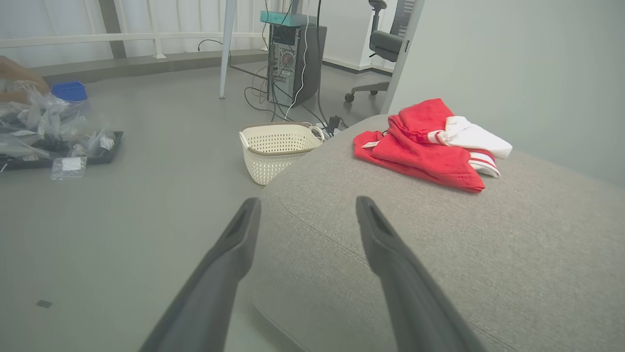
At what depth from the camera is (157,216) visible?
683 mm

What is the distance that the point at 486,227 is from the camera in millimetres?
274

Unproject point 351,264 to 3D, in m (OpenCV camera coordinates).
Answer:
(0.042, 0.082, 0.258)

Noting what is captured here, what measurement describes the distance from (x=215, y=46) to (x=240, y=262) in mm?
2862

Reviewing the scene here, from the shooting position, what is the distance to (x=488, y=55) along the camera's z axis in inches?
26.95

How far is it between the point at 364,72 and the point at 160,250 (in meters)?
3.157

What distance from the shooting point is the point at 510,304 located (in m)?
0.215

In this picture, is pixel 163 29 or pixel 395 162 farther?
pixel 163 29

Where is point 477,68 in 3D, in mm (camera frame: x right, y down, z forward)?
(501, -361, 713)

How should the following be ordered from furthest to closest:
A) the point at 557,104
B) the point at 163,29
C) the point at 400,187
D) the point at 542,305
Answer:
the point at 163,29, the point at 557,104, the point at 400,187, the point at 542,305

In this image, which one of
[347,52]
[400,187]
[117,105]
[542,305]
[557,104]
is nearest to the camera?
[542,305]

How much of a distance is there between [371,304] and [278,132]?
0.859 metres

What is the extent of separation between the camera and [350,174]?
1.123 ft

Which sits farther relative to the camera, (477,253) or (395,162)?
(395,162)

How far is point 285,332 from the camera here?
0.351 m

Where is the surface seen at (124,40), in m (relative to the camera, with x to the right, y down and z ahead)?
(-1.429, -1.123, 1.762)

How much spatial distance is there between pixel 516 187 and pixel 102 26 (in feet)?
8.106

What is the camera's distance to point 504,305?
215 mm

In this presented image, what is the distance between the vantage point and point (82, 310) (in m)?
0.455

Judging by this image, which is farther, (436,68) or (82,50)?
(82,50)

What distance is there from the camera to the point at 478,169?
1.140 ft

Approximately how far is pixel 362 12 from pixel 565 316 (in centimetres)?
323.6

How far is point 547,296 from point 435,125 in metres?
0.241
